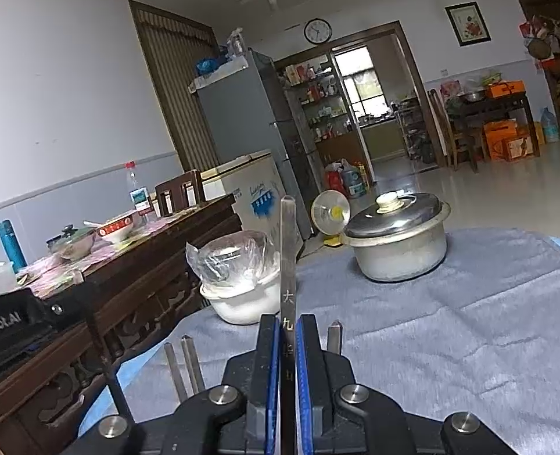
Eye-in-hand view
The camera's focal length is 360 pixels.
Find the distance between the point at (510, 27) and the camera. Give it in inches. ~136.3 inches.
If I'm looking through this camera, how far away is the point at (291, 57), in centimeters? ~446.7 centimeters.
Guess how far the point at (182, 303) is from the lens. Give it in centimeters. ~83.6 centimeters.
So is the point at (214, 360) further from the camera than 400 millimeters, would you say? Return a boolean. True
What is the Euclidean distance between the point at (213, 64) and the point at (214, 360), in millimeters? ~3002 millimeters.
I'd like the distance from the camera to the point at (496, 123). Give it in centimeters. ~354.6 centimeters.
